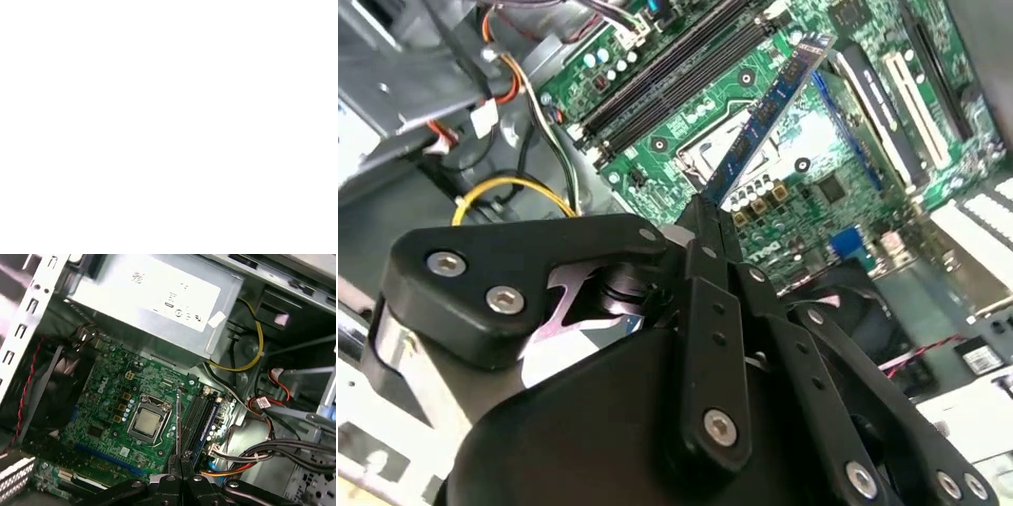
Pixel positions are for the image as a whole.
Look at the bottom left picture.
Prompt: Pixel (266, 464) to the motherboard at (100, 412), how far (mm)?
Response: 287 mm

Prompt: how far between pixel (187, 411) and pixel (124, 358)
(Unit: mm)
Response: 126 mm

Prompt: Say the depth of pixel (73, 306). (Unit: mm)
Response: 199 mm

